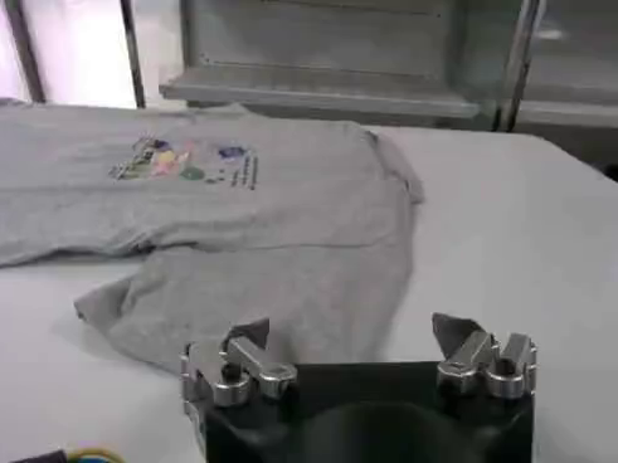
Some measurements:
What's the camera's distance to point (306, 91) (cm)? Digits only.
120.2

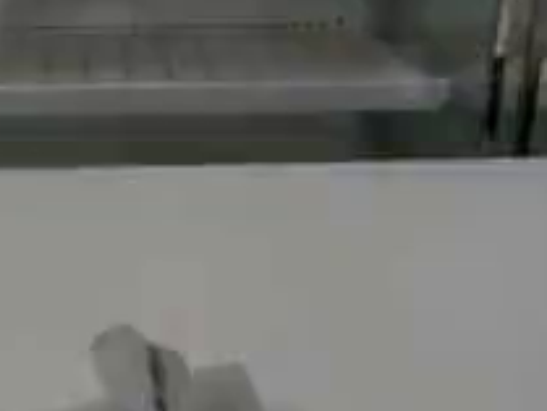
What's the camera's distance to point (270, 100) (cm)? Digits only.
117.1

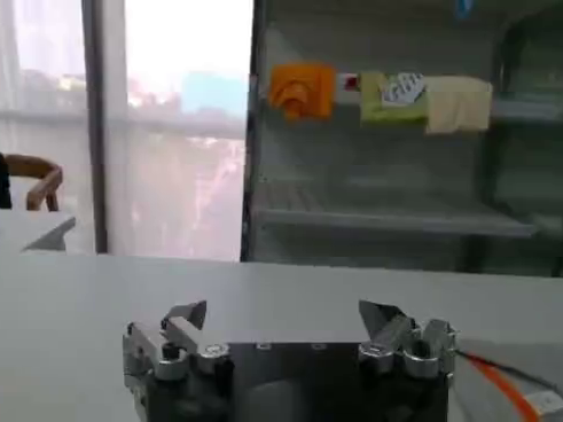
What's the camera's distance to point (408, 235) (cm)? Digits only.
157.8

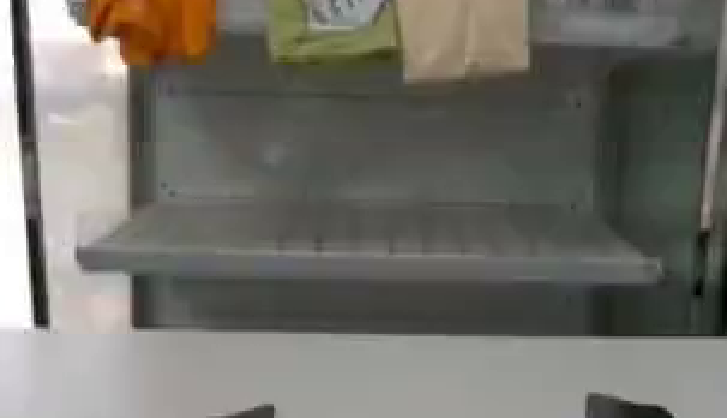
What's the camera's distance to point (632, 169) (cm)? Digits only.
144.2

